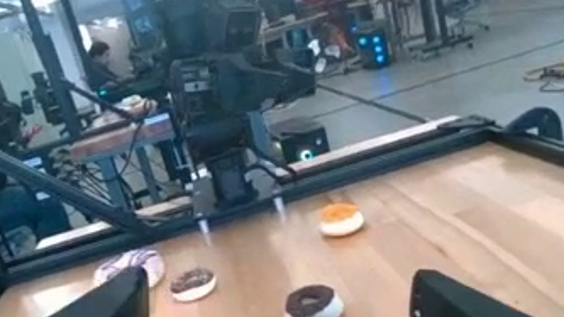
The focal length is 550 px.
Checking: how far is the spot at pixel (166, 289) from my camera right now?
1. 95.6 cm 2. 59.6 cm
2
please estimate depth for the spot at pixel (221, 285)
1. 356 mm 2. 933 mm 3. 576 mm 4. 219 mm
3
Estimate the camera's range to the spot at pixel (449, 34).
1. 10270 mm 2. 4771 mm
2
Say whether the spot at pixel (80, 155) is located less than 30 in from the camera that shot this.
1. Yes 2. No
2
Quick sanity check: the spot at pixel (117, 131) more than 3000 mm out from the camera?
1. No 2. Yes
1
